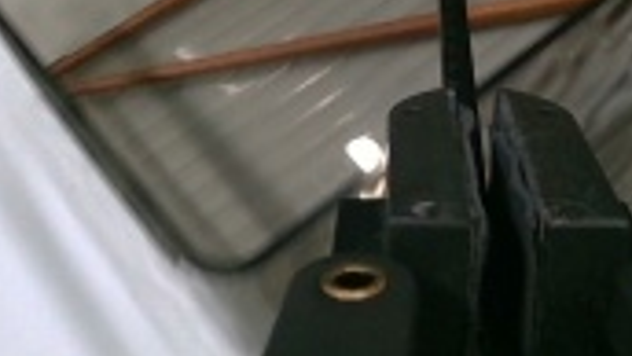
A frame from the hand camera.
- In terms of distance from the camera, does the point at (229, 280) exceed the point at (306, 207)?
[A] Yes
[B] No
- [B] No
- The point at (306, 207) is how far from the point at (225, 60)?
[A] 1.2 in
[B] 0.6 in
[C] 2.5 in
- [C] 2.5 in
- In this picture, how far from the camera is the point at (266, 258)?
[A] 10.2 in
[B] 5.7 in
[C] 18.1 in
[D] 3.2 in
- [B] 5.7 in
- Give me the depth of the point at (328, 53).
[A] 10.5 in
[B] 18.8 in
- [A] 10.5 in
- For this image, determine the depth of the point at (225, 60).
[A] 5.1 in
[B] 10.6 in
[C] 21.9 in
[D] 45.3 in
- [B] 10.6 in
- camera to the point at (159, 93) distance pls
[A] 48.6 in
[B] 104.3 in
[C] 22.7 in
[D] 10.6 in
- [D] 10.6 in
